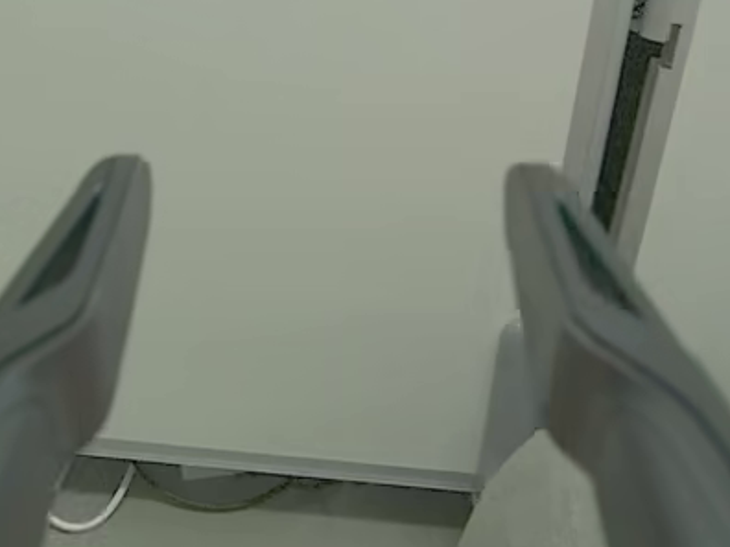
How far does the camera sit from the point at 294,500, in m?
Maybe 0.931 metres.
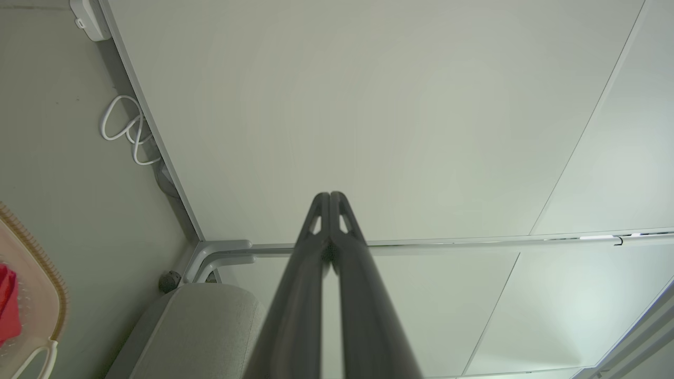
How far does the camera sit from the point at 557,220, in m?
Maybe 0.894 metres.
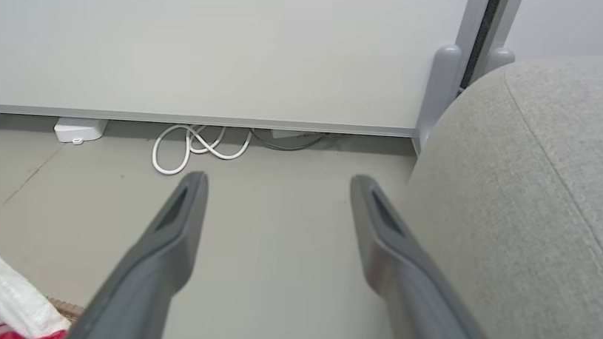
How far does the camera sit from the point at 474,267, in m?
Maybe 0.234 metres.
